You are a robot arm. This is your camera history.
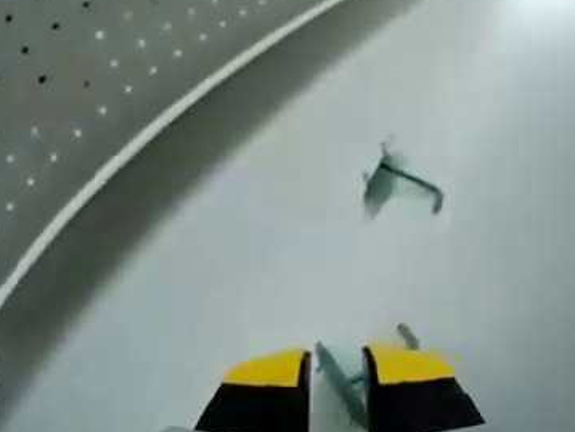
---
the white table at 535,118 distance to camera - 192 mm
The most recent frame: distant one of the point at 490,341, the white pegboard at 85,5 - the white pegboard at 85,5
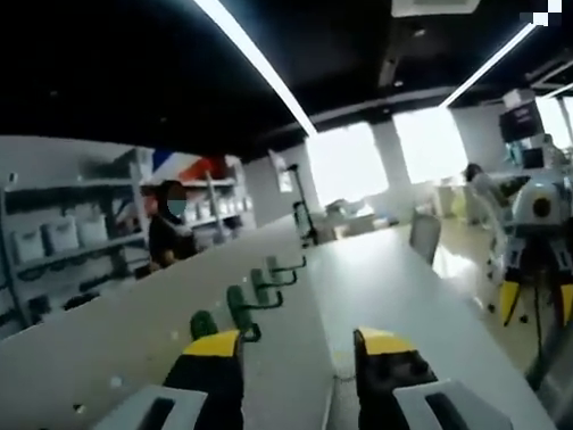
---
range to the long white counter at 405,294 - 722 mm
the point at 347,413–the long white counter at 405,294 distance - 507 mm
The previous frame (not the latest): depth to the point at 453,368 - 127 mm
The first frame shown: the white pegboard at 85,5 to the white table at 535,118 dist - 328 mm
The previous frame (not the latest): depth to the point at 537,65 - 223 mm
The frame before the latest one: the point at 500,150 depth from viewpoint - 184 mm
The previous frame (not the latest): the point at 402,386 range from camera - 75 mm
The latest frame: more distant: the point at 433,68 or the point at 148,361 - the point at 433,68
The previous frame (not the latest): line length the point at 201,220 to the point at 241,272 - 47 mm
